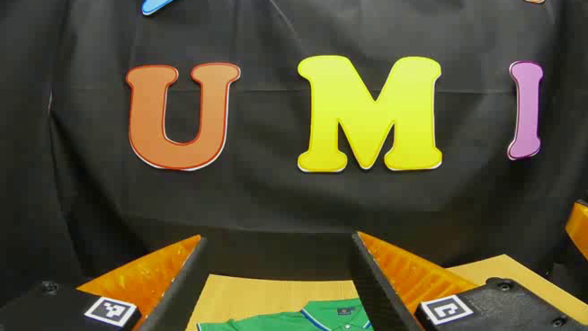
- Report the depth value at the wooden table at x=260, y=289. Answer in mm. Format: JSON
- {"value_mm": 635}
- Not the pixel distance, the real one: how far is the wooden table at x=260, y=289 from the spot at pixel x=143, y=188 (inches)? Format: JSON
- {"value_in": 15.6}
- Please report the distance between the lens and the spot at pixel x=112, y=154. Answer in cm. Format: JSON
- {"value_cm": 63.1}
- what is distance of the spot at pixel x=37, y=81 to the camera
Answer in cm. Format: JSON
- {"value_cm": 50.7}
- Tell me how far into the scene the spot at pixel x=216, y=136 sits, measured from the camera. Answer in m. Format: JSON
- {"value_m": 0.634}
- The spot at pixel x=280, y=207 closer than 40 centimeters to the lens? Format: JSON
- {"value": false}
